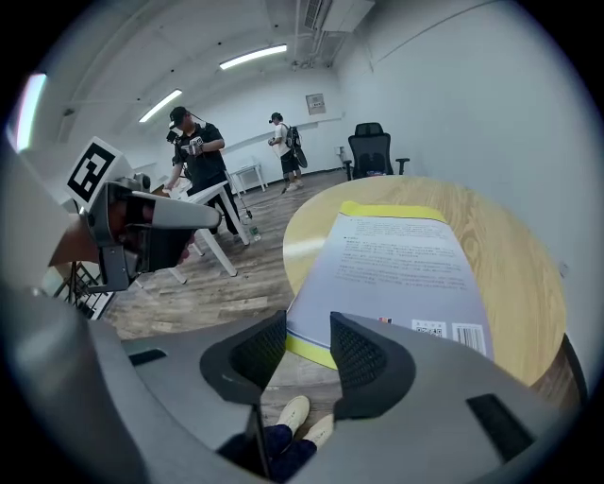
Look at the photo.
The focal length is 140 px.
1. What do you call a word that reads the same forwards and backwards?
A palindrome
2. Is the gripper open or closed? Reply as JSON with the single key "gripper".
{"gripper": "open"}
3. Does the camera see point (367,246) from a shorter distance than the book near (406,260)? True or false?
false
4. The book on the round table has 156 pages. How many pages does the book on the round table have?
The book on the round table has 156 pages.
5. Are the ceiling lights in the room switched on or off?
Switched on
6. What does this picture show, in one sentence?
A fisheye view from a gripper shows its two black fingers near a book on a round wooden table, with two people standing farther back in a white-walled room.
